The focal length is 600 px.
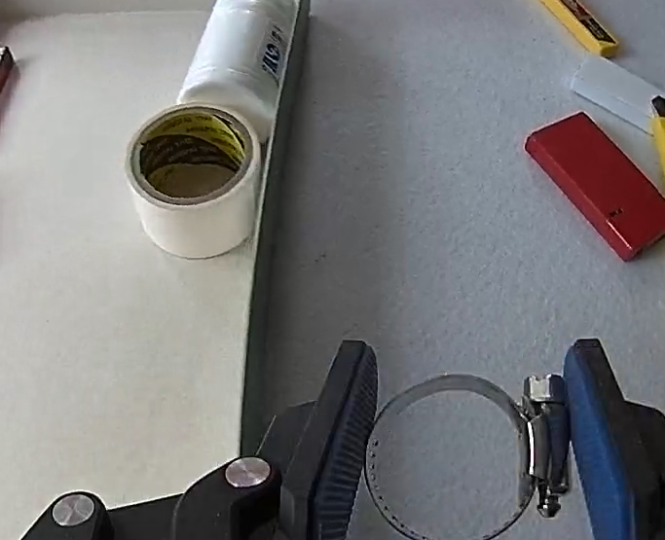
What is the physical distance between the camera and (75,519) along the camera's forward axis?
0.078m

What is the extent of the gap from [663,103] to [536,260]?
0.110m

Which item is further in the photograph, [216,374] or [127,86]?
[127,86]

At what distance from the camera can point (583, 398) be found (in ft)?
0.320

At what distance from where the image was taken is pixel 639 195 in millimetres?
219

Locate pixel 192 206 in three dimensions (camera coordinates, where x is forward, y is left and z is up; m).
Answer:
(0.189, 0.046, 0.019)

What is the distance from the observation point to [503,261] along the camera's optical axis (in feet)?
0.711

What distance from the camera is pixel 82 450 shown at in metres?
0.179

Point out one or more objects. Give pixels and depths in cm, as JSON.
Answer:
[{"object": "tray", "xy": [142, 355], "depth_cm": 19.5}, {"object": "table", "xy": [445, 167], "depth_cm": 23.8}, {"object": "large hose clamp", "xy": [460, 464], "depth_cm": 18.0}]

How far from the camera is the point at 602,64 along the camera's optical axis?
0.842 feet

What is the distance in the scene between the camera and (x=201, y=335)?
199mm

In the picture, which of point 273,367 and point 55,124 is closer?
point 273,367

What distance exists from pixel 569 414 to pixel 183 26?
256 millimetres

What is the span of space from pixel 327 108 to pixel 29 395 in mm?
169

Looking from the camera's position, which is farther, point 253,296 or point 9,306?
point 9,306

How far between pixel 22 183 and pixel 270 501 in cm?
20.1

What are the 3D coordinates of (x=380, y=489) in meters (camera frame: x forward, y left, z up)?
(0.178, -0.012, -0.068)

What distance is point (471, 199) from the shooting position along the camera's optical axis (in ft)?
0.757
